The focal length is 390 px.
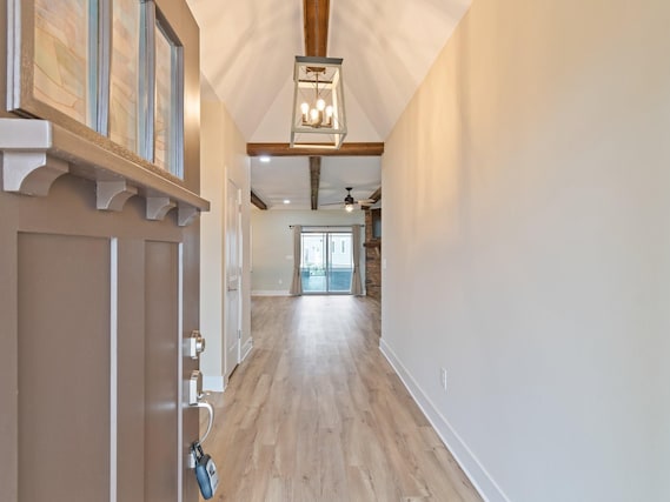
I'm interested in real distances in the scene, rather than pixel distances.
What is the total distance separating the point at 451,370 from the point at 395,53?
2.40 metres

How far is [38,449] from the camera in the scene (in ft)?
1.73

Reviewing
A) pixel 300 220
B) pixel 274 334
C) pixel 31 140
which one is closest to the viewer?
pixel 31 140

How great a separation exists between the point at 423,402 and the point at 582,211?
2228 millimetres

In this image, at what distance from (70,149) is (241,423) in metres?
2.77

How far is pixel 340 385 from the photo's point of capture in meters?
3.72

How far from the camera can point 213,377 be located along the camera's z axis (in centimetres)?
346

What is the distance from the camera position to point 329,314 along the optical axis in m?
7.94

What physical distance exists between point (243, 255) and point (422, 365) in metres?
2.37

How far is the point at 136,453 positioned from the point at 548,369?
4.54 ft

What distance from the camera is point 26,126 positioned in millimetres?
418

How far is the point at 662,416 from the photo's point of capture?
3.33ft

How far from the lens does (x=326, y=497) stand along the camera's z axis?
2.00 meters

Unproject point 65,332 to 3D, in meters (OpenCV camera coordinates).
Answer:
(-0.41, 0.12, 0.59)

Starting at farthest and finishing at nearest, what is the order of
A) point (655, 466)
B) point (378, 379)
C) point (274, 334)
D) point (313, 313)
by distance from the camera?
point (313, 313) > point (274, 334) > point (378, 379) > point (655, 466)

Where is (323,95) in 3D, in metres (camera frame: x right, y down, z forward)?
(-0.10, -1.26, 3.19)

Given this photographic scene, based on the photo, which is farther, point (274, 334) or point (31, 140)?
point (274, 334)

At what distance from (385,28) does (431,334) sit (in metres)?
2.27

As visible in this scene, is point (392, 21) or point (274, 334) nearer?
point (392, 21)

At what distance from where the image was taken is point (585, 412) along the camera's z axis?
1288 mm

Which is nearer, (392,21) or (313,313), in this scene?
(392,21)

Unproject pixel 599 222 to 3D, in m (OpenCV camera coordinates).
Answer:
(0.80, -0.09, 1.23)

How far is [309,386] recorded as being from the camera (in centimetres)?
367
